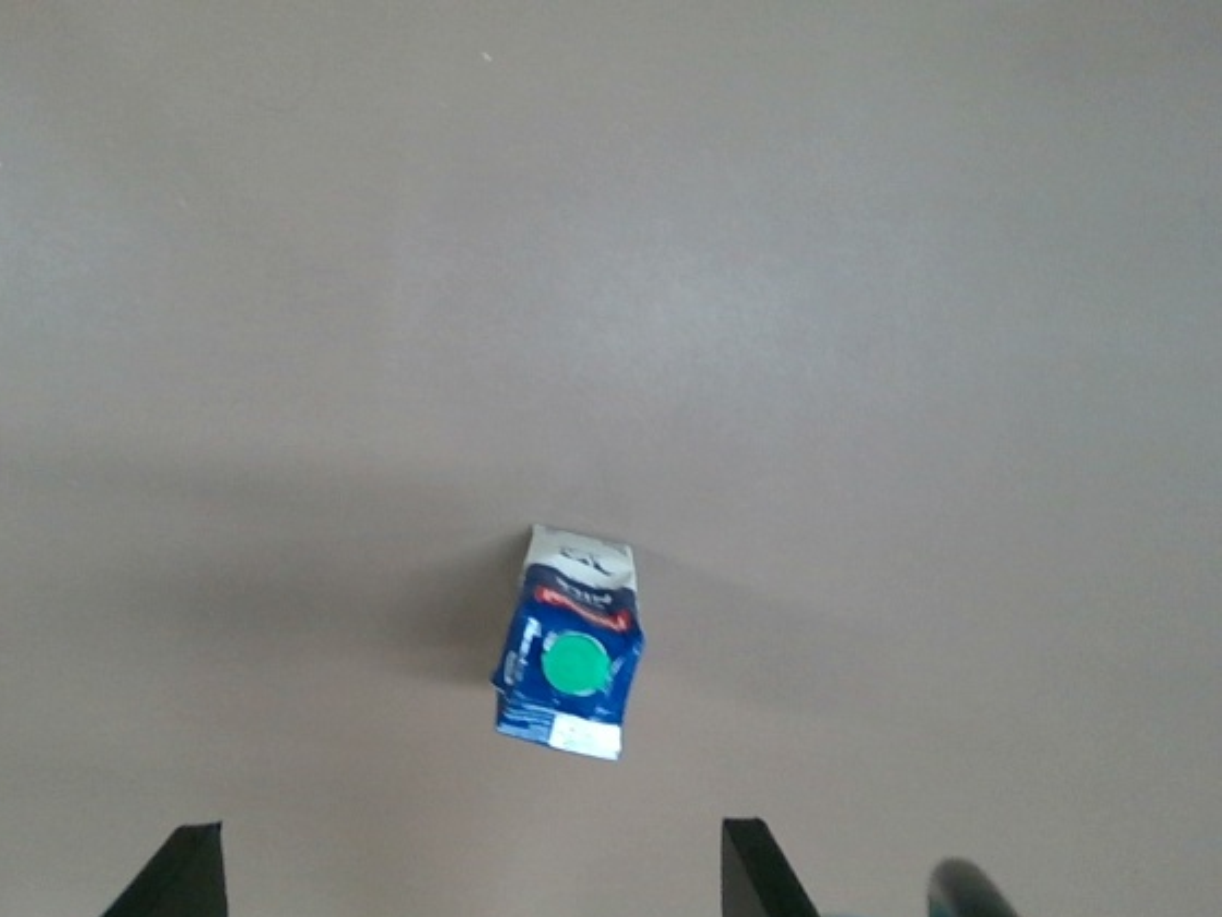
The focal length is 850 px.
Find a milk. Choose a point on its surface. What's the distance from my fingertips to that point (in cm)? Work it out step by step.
Where the fingertips would meet: at (473, 835), depth ~ 16.4 cm
Milk: at (568, 667), depth ~ 44.8 cm
Forward = object depth - fingertip depth = 44.8 - 16.4 = 28.4 cm
Right of the fingertips ~ 3.2 cm
Down from the fingertips ~ 1.4 cm
Total distance = sqrt(forward**2 + right**2 + down**2) = sqrt(28.4**2 + 3.2**2 + 1.4**2) = 28.6 cm
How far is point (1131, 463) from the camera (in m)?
0.616
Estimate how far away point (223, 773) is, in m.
0.677
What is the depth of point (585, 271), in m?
0.600
